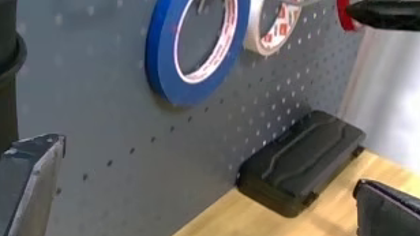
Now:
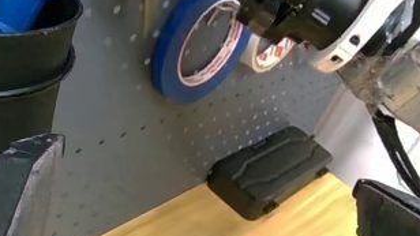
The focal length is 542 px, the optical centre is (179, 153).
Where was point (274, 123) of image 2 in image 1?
[296, 110]
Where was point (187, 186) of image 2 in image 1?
[217, 194]
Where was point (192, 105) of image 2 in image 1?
[202, 105]
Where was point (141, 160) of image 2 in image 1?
[158, 175]
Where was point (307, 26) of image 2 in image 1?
moved
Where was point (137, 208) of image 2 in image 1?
[166, 228]
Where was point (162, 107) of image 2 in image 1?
[169, 112]
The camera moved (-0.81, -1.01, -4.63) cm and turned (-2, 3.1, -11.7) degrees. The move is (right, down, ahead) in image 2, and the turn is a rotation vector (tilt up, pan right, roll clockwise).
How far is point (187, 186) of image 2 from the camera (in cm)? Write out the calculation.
Same point in image 1: (217, 194)
Lens distortion: small
With the camera's turn undone = (217, 194) rotated by (2, -3.1, 11.7) degrees = (181, 179)
Disparity in y = 179 - 186 = -7 px, too small to triangulate
Depth by eye ≈ 61.4 cm
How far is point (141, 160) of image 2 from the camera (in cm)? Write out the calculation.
Same point in image 1: (158, 175)
Lens distortion: small
With the camera's turn undone = (158, 175) rotated by (2, -3.1, 11.7) degrees = (127, 149)
Disparity in x = 127 - 141 = -14 px
Pixels from centre = 127 - 179 = -52 px
Depth = (focal length · move right - pixels from centre · move ahead) / disparity = (542 · (-0.81) - (-52) · (-4.63)) / (-14) = (-439.02 - 240.76) / (-14) = -679.78 / (-14) = 48.6 cm
